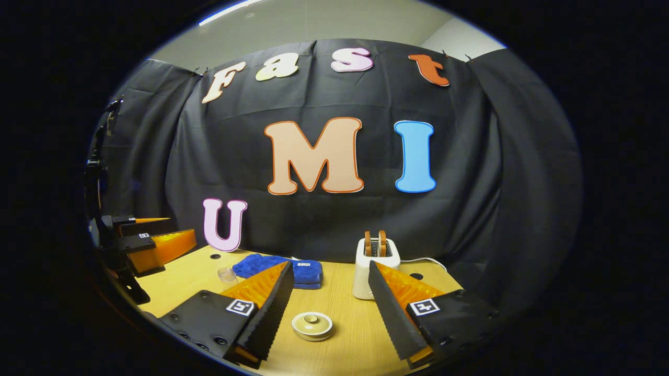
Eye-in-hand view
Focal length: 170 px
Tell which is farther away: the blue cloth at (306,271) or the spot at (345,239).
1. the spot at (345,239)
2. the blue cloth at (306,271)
1. the spot at (345,239)
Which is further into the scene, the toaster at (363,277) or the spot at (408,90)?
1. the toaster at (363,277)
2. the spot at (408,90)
2. the spot at (408,90)
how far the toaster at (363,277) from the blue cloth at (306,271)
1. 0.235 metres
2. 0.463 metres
1. 0.235 metres
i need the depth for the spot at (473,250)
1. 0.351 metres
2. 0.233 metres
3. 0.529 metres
3. 0.529 metres
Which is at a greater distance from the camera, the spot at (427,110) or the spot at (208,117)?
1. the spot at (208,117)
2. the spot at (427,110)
1. the spot at (208,117)
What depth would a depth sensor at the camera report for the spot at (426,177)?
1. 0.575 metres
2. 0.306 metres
1. 0.575 metres
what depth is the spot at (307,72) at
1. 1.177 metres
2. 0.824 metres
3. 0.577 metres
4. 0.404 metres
3. 0.577 metres
